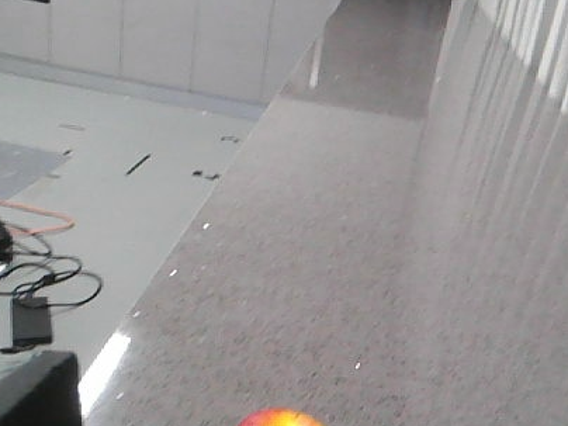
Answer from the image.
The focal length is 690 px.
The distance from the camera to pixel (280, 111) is 130.4 centimetres.
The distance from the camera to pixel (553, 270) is 86.0 centimetres.
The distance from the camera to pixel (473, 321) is 72.0 centimetres.
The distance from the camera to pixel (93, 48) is 401.3 centimetres.
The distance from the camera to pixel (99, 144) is 337.1 centimetres.
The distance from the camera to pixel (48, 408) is 10.8 centimetres.
